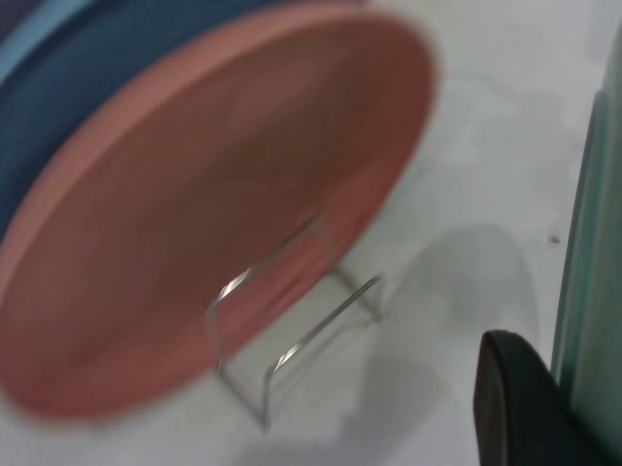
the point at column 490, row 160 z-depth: 11in
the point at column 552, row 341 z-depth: 10in
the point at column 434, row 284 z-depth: 10in
